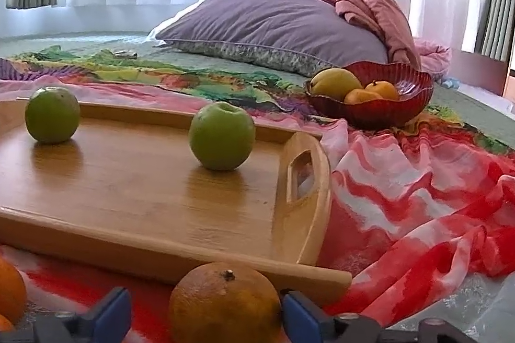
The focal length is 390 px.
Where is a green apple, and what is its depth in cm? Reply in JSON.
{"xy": [221, 136], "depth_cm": 30.7}
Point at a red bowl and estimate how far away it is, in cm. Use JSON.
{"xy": [375, 115], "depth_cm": 50.5}
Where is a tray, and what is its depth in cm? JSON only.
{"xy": [122, 197], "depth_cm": 28.0}
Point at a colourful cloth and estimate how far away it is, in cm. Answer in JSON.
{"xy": [433, 202], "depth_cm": 31.1}
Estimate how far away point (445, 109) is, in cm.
66.8
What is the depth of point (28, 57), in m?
0.884
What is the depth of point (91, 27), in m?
1.727
